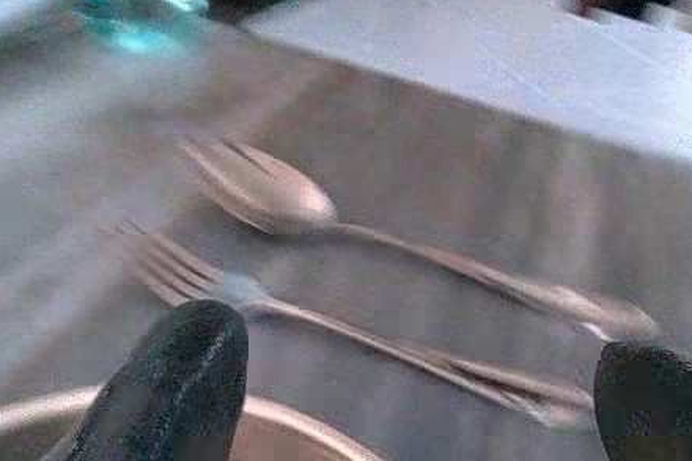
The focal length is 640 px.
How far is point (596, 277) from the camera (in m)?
0.25
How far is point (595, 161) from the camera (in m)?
0.33
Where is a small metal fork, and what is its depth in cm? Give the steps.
Location: (180, 277)
Edges: (126, 254), (584, 424)
Span in pixels = √((584 − 126)² + (424 − 254)²) = 489 px
True span ≈ 17.5 cm
Distance from the camera = focal length × true span / span in pixels = 640 × 17.5 / 489 = 22.9 cm
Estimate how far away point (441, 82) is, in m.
0.38
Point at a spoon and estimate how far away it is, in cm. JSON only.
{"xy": [253, 184], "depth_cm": 27.6}
